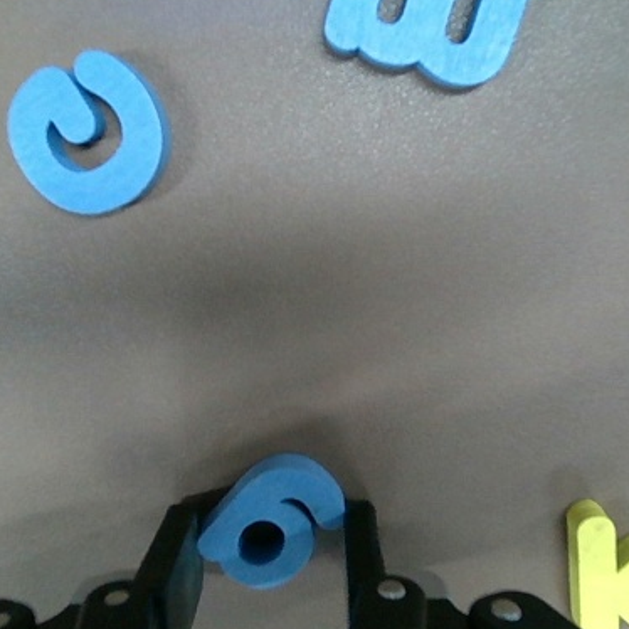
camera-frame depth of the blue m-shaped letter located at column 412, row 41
Roughly 12.5 cm
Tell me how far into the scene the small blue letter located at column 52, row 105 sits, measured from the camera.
Roughly 13.0 cm
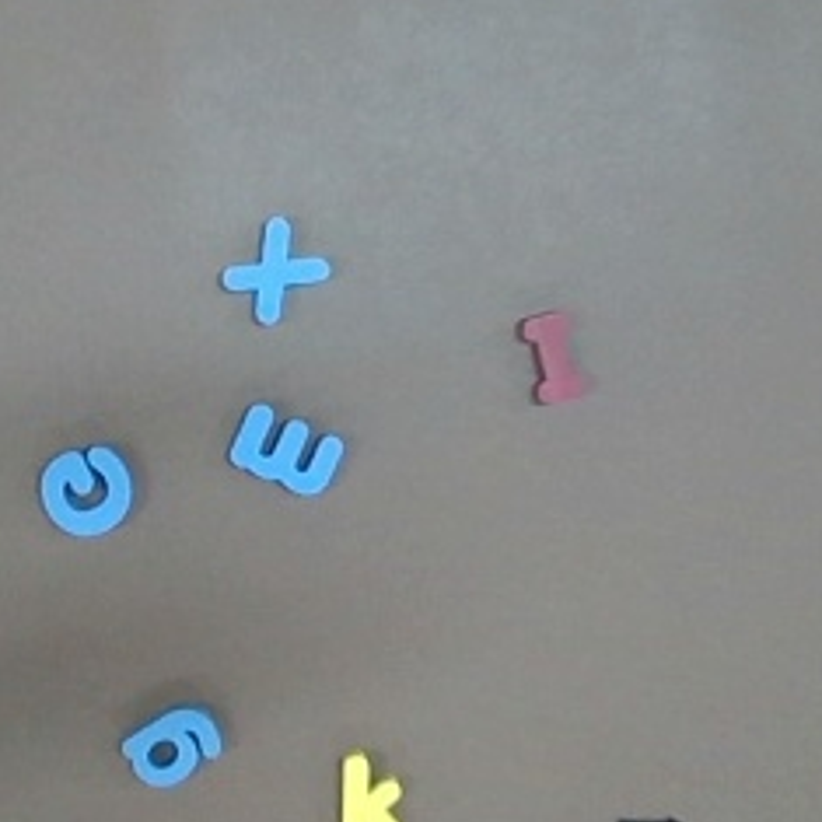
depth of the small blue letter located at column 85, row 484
Roughly 48.1 cm
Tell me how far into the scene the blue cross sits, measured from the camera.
Roughly 48.0 cm
